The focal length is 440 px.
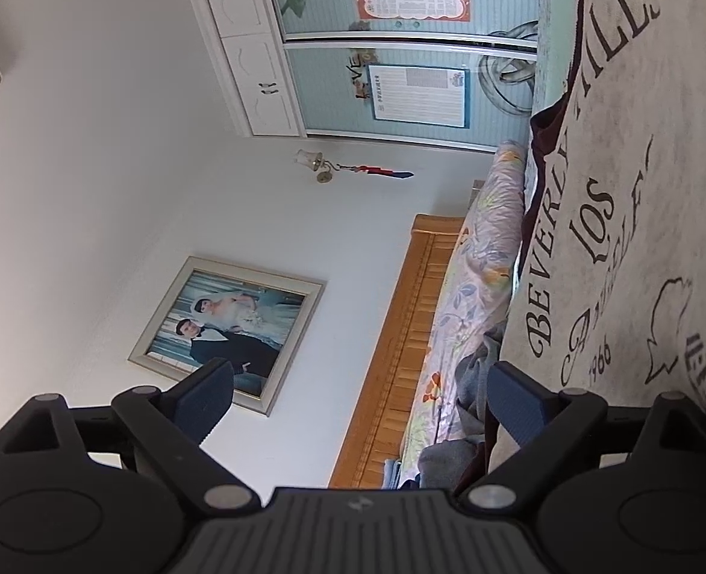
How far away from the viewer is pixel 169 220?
8.749ft

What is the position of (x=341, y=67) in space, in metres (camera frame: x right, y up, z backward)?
(-0.079, 1.366, -2.570)

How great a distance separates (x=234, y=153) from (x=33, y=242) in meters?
1.63

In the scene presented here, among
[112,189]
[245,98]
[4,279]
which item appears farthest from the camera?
[245,98]

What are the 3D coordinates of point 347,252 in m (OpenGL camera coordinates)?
(-0.027, 0.183, -2.399)

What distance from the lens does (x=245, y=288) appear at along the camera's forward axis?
2.34 meters

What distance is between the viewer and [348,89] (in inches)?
105.51

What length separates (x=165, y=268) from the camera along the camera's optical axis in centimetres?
248.0

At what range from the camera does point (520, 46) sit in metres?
2.08

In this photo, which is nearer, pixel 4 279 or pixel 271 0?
pixel 4 279

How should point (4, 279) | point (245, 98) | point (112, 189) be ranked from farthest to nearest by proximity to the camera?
1. point (245, 98)
2. point (112, 189)
3. point (4, 279)

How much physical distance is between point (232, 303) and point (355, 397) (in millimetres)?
832

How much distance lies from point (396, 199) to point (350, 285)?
2.124 ft

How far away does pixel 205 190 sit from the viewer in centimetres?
283.5

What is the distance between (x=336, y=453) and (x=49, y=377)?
61.53 inches

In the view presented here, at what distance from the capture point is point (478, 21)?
2.07 meters

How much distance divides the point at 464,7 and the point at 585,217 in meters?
2.41

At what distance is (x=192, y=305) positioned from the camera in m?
2.31

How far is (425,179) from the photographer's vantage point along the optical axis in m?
2.66

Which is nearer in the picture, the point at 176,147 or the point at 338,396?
the point at 338,396

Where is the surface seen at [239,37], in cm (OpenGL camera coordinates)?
(-74.8, 159.9, -252.5)

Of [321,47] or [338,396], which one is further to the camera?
[321,47]

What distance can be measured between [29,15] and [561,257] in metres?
2.27
